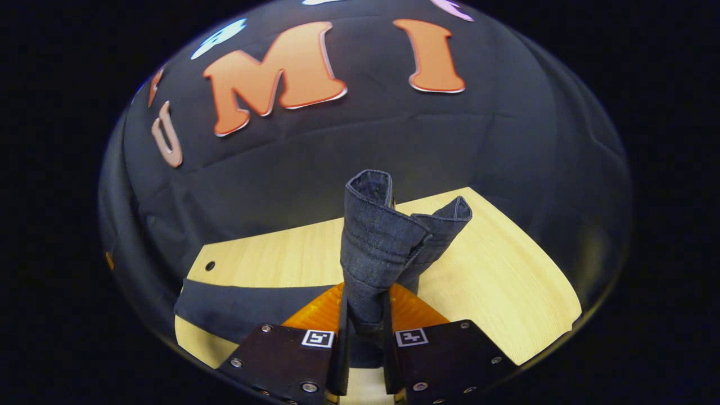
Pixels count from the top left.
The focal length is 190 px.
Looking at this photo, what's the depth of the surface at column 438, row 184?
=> 57.0 centimetres
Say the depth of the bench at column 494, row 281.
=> 28.2 centimetres
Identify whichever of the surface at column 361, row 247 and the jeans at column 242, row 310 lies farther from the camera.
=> the jeans at column 242, row 310
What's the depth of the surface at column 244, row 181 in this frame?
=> 44.5 centimetres
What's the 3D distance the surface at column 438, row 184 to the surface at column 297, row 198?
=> 45.9 centimetres
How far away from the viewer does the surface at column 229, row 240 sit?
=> 59.6 centimetres
